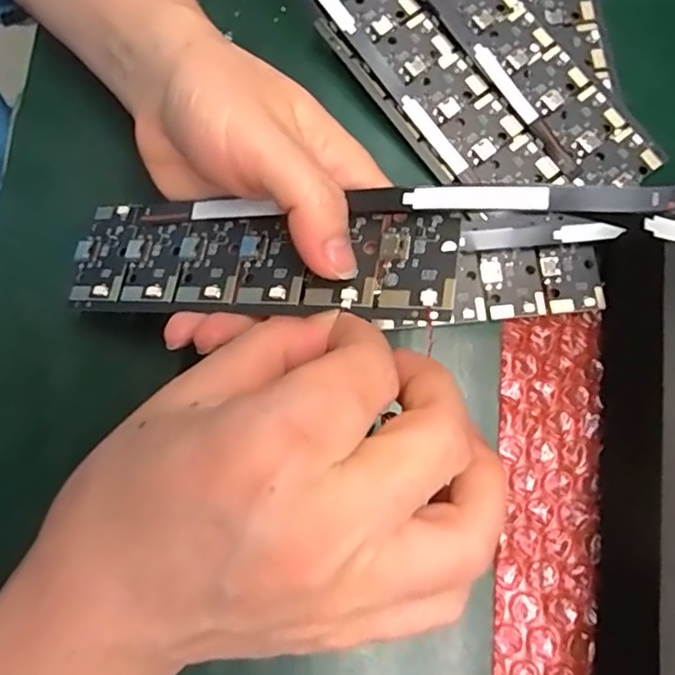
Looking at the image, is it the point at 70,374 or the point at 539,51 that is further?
the point at 539,51

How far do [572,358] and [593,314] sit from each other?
19mm

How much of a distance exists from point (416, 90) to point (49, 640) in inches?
8.54

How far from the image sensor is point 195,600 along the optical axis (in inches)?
4.23

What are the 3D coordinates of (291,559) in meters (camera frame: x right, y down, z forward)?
(-0.008, 0.040, 0.102)

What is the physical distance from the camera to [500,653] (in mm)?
184

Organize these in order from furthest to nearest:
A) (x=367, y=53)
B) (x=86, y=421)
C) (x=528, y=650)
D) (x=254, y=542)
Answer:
1. (x=367, y=53)
2. (x=86, y=421)
3. (x=528, y=650)
4. (x=254, y=542)

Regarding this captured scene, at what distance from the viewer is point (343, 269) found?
0.511 feet

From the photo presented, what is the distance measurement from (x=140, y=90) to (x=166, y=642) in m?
0.159

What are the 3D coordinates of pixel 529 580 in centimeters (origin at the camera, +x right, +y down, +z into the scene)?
(6.4, 8.1, 18.9)

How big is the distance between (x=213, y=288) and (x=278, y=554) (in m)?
0.095

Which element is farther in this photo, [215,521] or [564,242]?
[564,242]

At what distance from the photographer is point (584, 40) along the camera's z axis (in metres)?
0.237

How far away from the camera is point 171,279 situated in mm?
183

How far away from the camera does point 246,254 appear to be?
17.4cm

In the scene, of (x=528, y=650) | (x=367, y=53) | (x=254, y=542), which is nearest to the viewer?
(x=254, y=542)

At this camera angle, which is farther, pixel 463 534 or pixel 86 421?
pixel 86 421

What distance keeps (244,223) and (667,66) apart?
0.274 m

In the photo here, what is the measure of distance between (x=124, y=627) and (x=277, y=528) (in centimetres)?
4.1

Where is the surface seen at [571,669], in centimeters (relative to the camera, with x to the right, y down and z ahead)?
(7.5, 10.6, 18.1)

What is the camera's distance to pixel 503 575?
0.624 feet

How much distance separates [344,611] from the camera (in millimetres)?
113

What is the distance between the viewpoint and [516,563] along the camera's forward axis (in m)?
0.190
